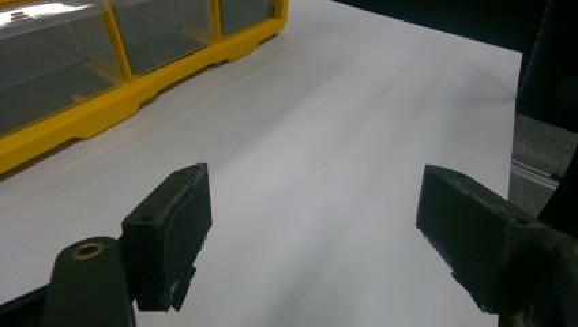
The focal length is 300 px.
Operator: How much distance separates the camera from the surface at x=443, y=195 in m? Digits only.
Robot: 0.075
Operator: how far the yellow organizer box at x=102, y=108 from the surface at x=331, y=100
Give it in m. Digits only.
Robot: 0.227
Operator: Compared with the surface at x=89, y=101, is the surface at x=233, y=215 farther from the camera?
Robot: nope
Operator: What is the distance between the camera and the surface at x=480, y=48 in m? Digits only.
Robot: 0.479
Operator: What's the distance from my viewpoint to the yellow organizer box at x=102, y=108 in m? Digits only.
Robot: 0.257
